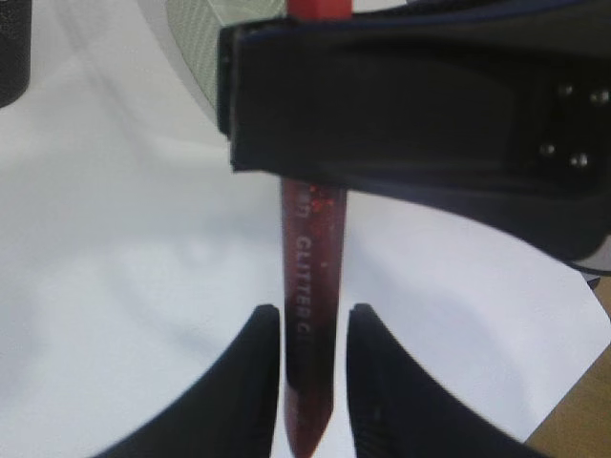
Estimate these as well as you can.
Need to know if the spot at pixel (359, 126) is further from the camera than the spot at pixel (147, 69). Reply YES or NO.
NO

Straight-line distance, the spot at pixel (92, 387) to the spot at pixel (452, 307)? No need to be exact.
about 349 mm

From the camera's point of view, is the spot at pixel (147, 443) more than 200 mm away? Reply YES or NO.
NO

depth from camera for the spot at pixel (452, 307)
No need to be exact.
about 496 mm

